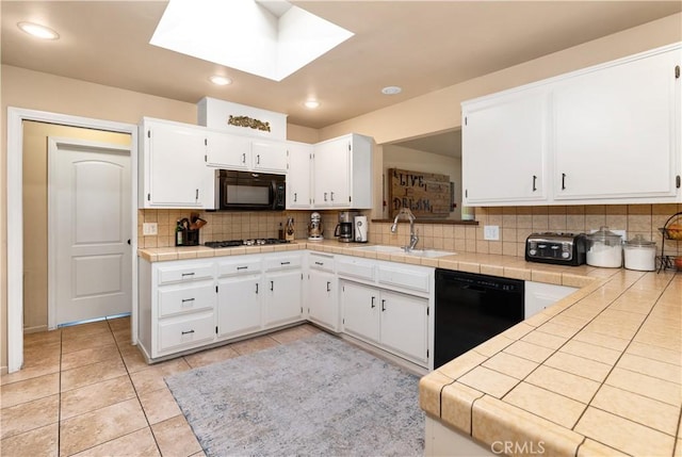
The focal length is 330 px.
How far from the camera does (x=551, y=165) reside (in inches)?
82.6

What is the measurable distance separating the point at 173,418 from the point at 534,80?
3.30 meters

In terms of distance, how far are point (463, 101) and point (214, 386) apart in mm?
2870

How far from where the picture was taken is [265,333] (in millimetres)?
3338

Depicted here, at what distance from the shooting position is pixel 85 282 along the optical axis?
12.2ft

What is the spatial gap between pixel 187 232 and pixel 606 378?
3345 mm

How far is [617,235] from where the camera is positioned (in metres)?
2.00

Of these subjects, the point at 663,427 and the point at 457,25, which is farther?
the point at 457,25

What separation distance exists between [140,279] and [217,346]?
3.09 ft

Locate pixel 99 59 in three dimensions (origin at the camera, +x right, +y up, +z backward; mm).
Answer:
(-1781, 1250, -2438)

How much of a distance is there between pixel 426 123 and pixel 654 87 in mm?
1640

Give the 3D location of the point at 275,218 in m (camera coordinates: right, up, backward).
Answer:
(-0.81, 0.12, -4.07)

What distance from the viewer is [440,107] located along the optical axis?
300 centimetres

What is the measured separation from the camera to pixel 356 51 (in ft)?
7.56

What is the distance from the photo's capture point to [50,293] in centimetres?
344

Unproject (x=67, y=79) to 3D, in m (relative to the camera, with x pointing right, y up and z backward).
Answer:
(-2.29, 1.25, -2.76)

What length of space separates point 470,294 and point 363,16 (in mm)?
1810

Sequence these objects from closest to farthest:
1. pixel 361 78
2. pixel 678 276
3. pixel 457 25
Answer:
pixel 678 276, pixel 457 25, pixel 361 78

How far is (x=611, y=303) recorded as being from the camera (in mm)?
1203

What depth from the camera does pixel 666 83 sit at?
1.69m

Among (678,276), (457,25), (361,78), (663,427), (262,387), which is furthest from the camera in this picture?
(361,78)

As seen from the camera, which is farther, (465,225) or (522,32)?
(465,225)

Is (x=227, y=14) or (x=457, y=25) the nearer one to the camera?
(x=457, y=25)
